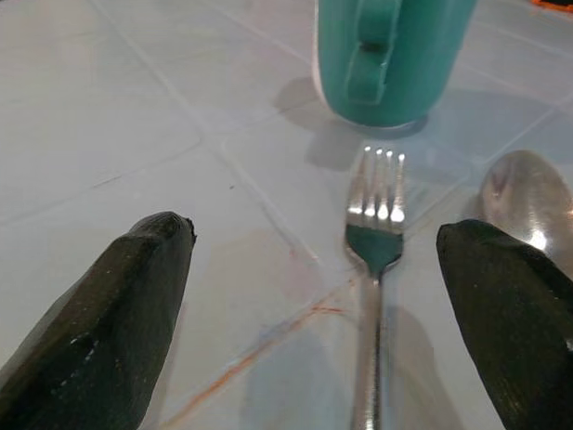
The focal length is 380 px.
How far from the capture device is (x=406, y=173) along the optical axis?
0.182 metres

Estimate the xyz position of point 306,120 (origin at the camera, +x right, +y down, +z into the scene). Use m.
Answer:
(0.011, -0.054, 0.214)

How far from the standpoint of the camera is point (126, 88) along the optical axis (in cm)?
23.6

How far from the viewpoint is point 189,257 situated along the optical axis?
106 mm

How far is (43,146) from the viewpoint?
0.188 m

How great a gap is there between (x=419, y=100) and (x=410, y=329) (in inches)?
4.57

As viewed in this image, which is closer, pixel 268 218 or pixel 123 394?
pixel 123 394

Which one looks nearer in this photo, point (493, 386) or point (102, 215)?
point (493, 386)

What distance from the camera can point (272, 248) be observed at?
14.6cm

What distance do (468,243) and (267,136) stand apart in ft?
0.440

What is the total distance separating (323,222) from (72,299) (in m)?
0.107

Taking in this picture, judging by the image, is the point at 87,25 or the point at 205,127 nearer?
the point at 205,127

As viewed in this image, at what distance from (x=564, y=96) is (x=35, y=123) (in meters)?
0.333

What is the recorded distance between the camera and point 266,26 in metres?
0.331

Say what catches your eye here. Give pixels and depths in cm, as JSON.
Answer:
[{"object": "spoon", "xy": [531, 200], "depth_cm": 14.4}, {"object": "fork", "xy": [374, 270], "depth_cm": 13.8}]

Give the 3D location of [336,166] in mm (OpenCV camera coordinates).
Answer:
(24, -24, 184)

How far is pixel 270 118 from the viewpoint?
0.214 meters

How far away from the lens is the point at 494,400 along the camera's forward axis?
0.251ft
